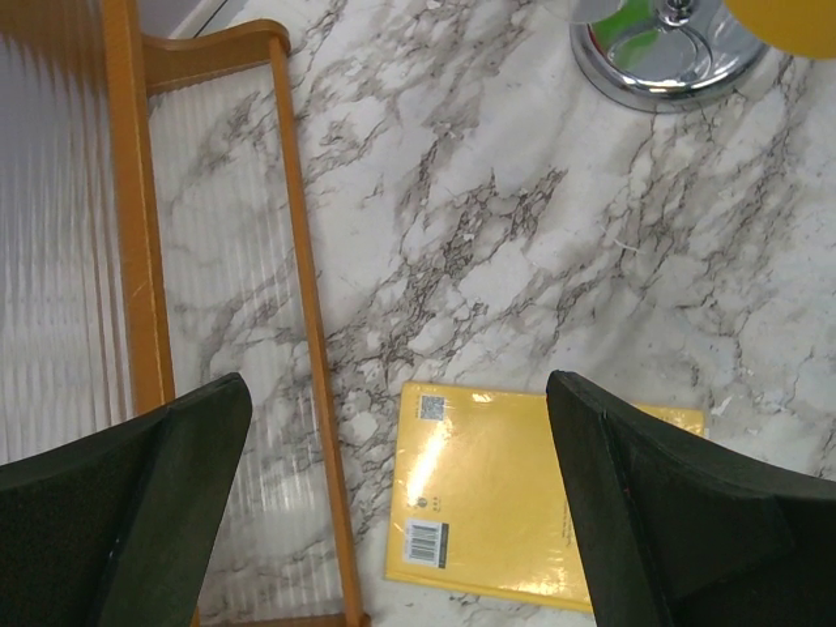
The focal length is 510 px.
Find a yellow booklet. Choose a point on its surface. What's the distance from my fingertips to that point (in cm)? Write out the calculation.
Where the fingertips would meet: pixel (397, 384), depth ~ 14.9 cm
Yellow booklet: pixel (480, 523), depth ~ 37.2 cm
Forward = object depth - fingertip depth = 37.2 - 14.9 = 22.3 cm
Right of the fingertips ~ 4.9 cm
Down from the fingertips ~ 12.9 cm
Straight-line distance = sqrt(forward**2 + right**2 + down**2) = sqrt(22.3**2 + 4.9**2 + 12.9**2) = 26.2 cm
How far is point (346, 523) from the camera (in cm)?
38.5
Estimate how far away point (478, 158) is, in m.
0.412
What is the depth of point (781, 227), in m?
0.367
